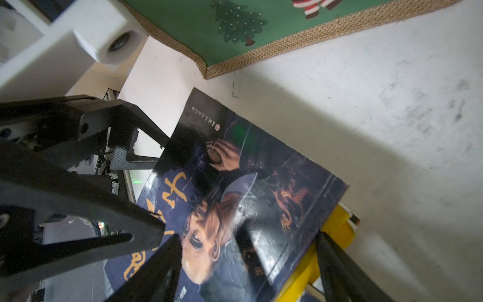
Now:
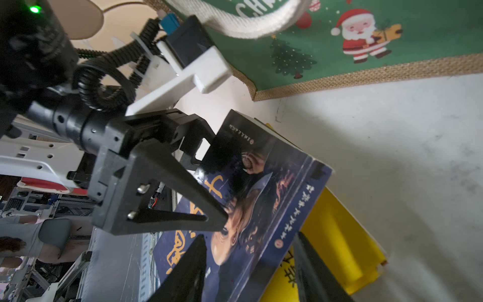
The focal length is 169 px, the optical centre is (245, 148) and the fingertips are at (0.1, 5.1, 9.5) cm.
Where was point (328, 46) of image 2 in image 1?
[277, 1]
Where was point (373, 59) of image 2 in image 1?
[325, 11]
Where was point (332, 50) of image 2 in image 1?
[281, 3]
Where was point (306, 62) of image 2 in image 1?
[256, 23]
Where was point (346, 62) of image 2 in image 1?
[297, 19]
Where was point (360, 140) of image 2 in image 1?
[321, 103]
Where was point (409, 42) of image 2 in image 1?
out of view
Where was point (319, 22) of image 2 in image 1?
out of view
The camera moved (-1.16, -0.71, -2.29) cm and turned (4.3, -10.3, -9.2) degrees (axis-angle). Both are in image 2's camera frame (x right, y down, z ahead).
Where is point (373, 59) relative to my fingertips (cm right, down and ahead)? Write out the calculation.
Match in image 1: (325, 11)
Lens distortion: small, but non-square pixels can throw off triangulation
Estimated depth ~ 16.3 cm
Right of the camera ~ 12.4 cm
Down from the camera ~ -8.0 cm
From the fingertips = (right, down, depth) - fingertips = (12.4, -8.0, 16.3) - (0.1, 5.1, 9.5) = (12.3, -13.1, 6.8) cm
Between the fingers? no
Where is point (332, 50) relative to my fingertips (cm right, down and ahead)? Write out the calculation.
Match in image 1: (281, 3)
Lens distortion: small
With the camera's turn undone = (281, 3) rotated by (-4.3, 10.3, 9.2) degrees = (334, 25)
Shift in y = 25 - 50 = -25 px
Pixels from centre = 25 - 148 = -123 px
Depth = (focal length * move down - pixels from centre * move ahead) / shift = (169 * (-0.71) - (-123) * (-2.29)) / (-25) = (-119.99 - 281.67) / (-25) = -401.66 / (-25) = 16.1 cm
Right of the camera ~ 8.3 cm
Down from the camera ~ -8.7 cm
From the fingertips = (right, down, depth) - fingertips = (8.3, -8.7, 16.1) - (0.1, 5.1, 9.5) = (8.2, -13.8, 6.6) cm
Between the fingers? no
